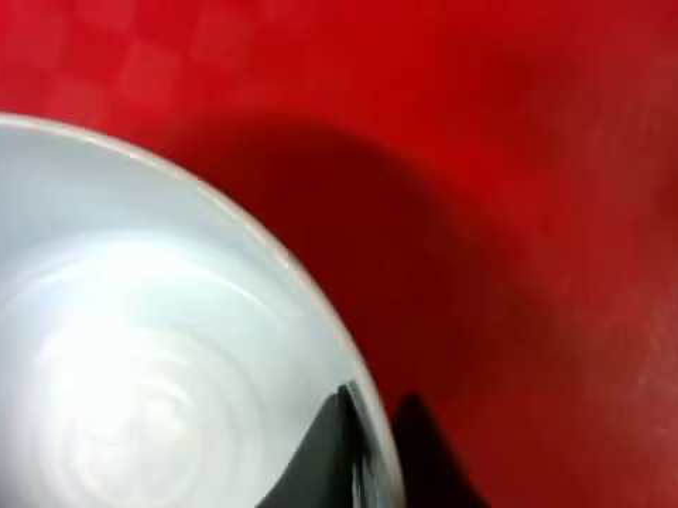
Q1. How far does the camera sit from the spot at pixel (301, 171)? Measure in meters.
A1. 0.103 m

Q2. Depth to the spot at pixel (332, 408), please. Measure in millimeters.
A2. 83 mm

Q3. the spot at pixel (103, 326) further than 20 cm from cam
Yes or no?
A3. no

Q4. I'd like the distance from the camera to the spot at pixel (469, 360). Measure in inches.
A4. 4.1 in

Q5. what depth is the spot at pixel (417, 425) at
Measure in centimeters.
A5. 7.5 cm

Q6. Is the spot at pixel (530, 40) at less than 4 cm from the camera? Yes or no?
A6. no

